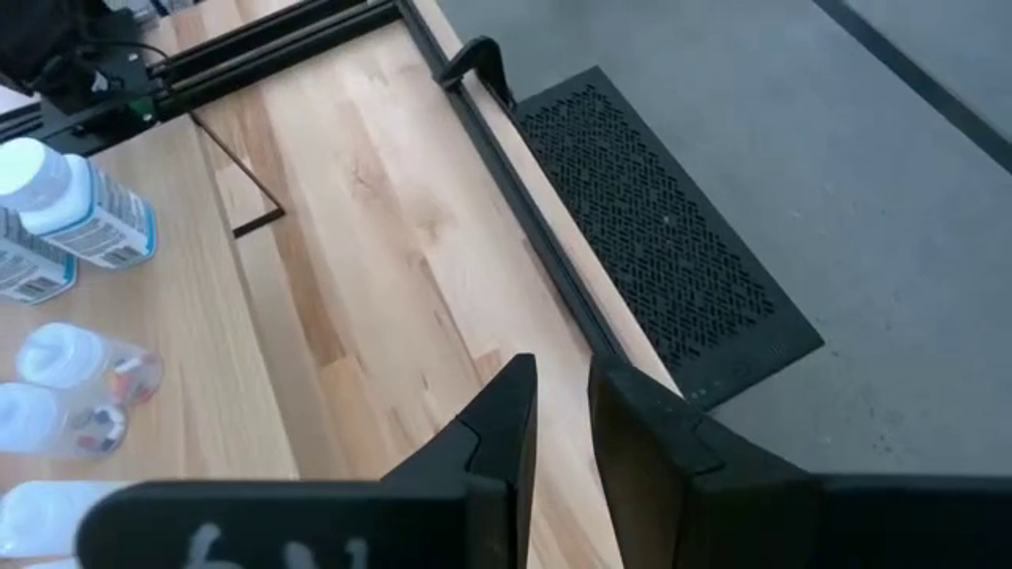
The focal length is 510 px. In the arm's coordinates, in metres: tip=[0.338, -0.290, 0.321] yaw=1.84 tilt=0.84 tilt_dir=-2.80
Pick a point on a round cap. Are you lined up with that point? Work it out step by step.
Round cap: pixel (33, 165)
Going straight down, the gripper lands at: (564, 504)
Error right in the picture ~ -0.280 m
Error up in the picture ~ 0.152 m
Picture right, in the arm's axes = (cos(yaw), sin(yaw)) = (cos(1.84), sin(1.84)) = (-0.266, 0.964)
Picture up, in the arm's axes = (-sin(yaw), cos(yaw)) = (-0.964, -0.266)
Move = error right * picture right + error up * picture up = -0.280 * (-0.266, 0.964) + 0.152 * (-0.964, -0.266) = (-0.072, -0.310) m
New position = tip + move = (0.338, -0.290) + (-0.072, -0.310) = (0.266, -0.600) m
Length of the move = sqrt((-0.072)**2 + (-0.310)**2) = 0.318 m
Lined up (within 0.02 m)? 0.318 >= 0.02, so no
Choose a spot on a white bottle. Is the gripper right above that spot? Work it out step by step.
White bottle: pixel (79, 211)
Going straight down, the gripper lands at: (564, 504)
Error right in the picture ~ -0.270 m
Error up in the picture ~ 0.139 m
Picture right, in the arm's axes = (cos(yaw), sin(yaw)) = (cos(1.84), sin(1.84)) = (-0.266, 0.964)
Picture up, in the arm's axes = (-sin(yaw), cos(yaw)) = (-0.964, -0.266)
Move = error right * picture right + error up * picture up = -0.270 * (-0.266, 0.964) + 0.139 * (-0.964, -0.266) = (-0.062, -0.297) m
New position = tip + move = (0.338, -0.290) + (-0.062, -0.297) = (0.276, -0.587) m
Length of the move = sqrt((-0.062)**2 + (-0.297)**2) = 0.303 m
Lined up (within 0.02 m)? 0.303 >= 0.02, so no
